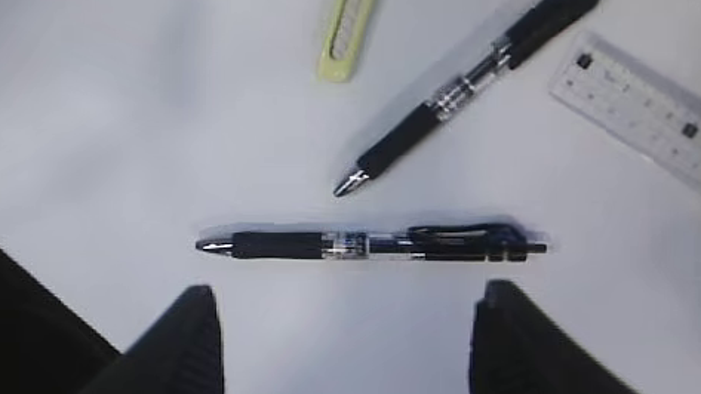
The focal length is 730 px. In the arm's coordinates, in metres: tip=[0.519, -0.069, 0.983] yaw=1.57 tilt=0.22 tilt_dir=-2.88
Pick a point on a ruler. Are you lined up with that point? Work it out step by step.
Ruler: at (666, 123)
Spot straight below the gripper: (359, 115)
Error right in the picture ≈ 0.126 m
Error up in the picture ≈ -0.003 m
Picture right, in the arm's axes = (cos(yaw), sin(yaw)) = (cos(1.57), sin(1.57)) = (0.001, 1.000)
Picture up, in the arm's axes = (-sin(yaw), cos(yaw)) = (-1.000, 0.001)
Move = error right × picture right + error up × picture up = 0.126 × (0.001, 1.000) + (-0.003) × (-1.000, 0.001) = (0.003, 0.126) m
Goal = tip + move = (0.519, -0.069) + (0.003, 0.126) = (0.522, 0.057) m
Length of the move = √(0.003² + 0.126²) = 0.126 m
Lined up (within 0.02 m)? 0.126 ≥ 0.02, so no
